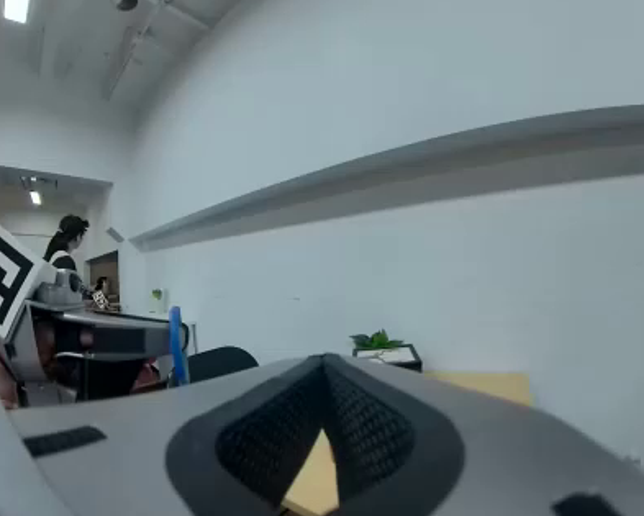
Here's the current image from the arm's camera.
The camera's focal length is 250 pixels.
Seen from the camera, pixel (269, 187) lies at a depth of 1044 mm.
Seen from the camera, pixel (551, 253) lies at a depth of 604 mm.
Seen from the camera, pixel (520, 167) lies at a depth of 639 mm.
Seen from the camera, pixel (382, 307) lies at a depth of 927 mm.
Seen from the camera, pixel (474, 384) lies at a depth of 669 mm.
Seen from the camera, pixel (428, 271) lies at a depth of 827 mm.
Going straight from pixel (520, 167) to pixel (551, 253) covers 288 mm.
